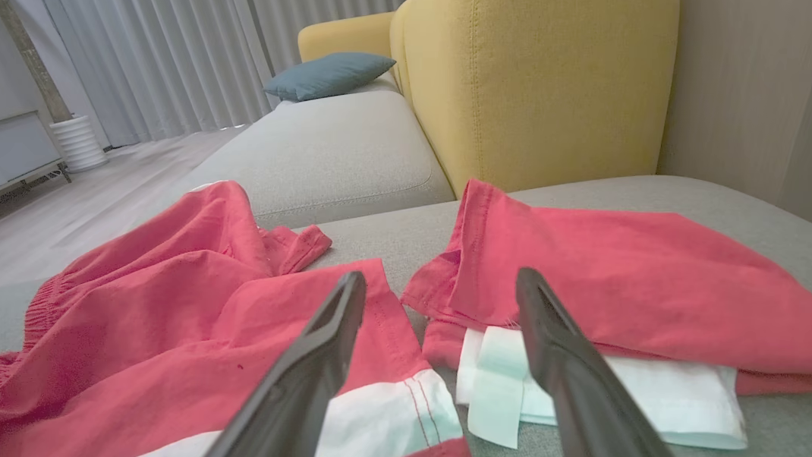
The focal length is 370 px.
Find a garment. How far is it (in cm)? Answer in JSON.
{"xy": [672, 294], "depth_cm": 19.1}
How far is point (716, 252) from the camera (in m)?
0.222
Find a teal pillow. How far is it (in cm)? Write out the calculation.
Pixel: (322, 78)
Opposite edges: (269, 93), (390, 58)
Apparent size = √((390 - 269)² + (93 - 58)²) = 126 px
Real size ≈ 56.4 cm
Depth = focal length × real size / apparent size = 370 × 56.4 / 126 = 165.6 cm
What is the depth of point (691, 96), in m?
0.498
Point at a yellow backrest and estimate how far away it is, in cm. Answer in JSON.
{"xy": [534, 33], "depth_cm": 45.2}
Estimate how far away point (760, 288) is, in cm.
19.7
